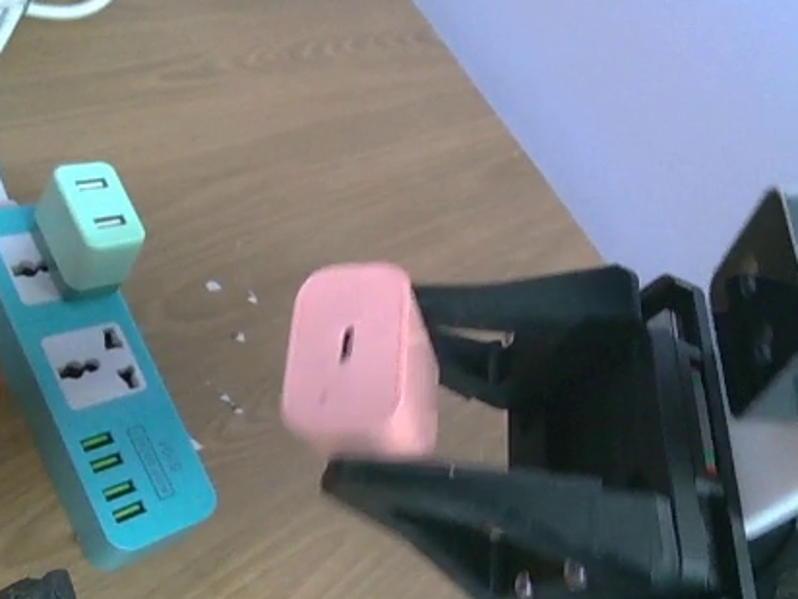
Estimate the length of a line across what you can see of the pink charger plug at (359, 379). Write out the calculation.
Real size: about 4.4 cm
Opposite edges: (358, 457), (363, 263)
Size in the image = sqrt((363 - 358)^2 + (457 - 263)^2) = 194 px
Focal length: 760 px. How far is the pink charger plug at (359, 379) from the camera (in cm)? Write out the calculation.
Depth = focal length * real size / size in the image = 760 * 4.4 / 194 = 17.2 cm
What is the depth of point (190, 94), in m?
0.460
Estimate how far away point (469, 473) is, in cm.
17.4
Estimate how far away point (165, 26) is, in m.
0.474
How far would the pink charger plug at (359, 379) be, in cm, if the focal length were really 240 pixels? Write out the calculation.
Depth = focal length * real size / size in the image = 240 * 4.4 / 194 = 5.4 cm
